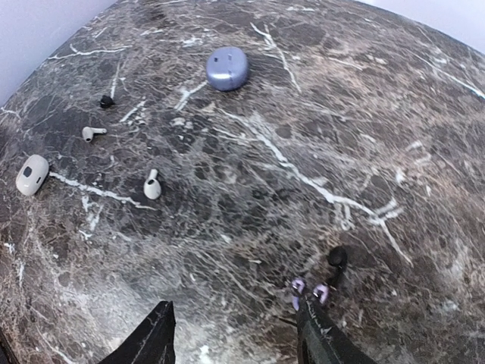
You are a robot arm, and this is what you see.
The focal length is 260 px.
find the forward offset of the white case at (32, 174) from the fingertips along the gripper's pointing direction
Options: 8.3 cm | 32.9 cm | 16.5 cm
16.5 cm
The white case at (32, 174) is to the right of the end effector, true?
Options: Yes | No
No
